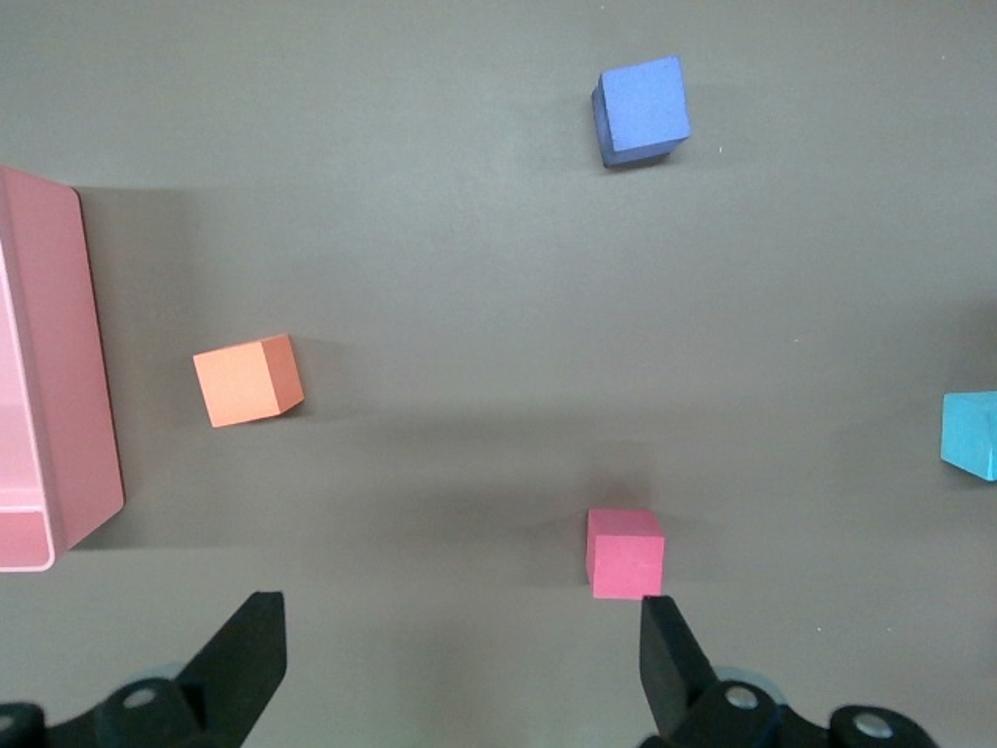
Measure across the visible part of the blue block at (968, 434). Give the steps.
Physical size ≈ 6.9 cm
Edges: (968, 393), (968, 472)
Size in pixels = 472 - 393 = 79 px
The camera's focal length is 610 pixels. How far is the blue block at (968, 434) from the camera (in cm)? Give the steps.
Distance from the camera = focal length × physical size / size in pixels = 610 × 6.9 / 79 = 53.3 cm
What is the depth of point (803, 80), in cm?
49.7
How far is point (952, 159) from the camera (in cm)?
50.5
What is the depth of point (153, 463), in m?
0.573
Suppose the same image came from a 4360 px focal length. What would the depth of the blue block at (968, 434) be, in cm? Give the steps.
Distance from the camera = focal length × physical size / size in pixels = 4360 × 6.9 / 79 = 380.8 cm
